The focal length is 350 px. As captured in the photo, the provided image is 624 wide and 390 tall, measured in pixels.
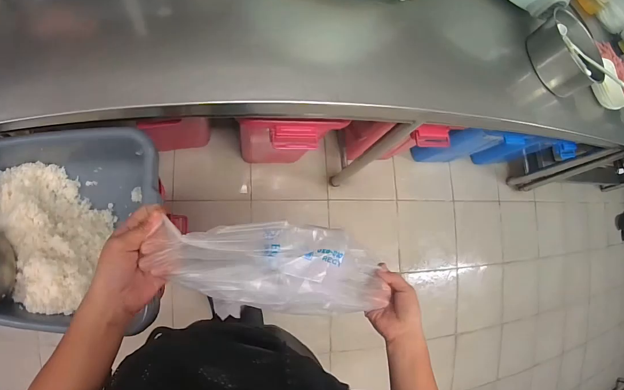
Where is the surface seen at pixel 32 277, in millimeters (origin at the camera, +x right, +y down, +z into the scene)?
(-516, 155, 494)

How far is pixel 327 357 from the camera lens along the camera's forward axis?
1294mm

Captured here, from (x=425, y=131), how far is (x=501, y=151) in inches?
31.59

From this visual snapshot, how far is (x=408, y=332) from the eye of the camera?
0.459 meters

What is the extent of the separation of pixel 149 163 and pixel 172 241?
277 mm

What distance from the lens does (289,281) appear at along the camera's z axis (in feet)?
1.297

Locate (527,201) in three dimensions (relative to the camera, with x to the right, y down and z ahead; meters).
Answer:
(1.175, 0.028, 1.651)

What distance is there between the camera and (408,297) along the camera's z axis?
475 millimetres

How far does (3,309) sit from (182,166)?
915 millimetres

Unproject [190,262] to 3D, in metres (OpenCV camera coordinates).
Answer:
(-0.127, 0.072, 0.354)

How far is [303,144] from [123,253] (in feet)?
2.015

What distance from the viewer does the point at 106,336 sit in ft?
0.925

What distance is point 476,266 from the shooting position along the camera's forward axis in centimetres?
150.0

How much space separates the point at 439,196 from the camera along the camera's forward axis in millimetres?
1521

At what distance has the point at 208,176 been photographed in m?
1.319

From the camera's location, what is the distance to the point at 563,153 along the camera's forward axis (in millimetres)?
1097
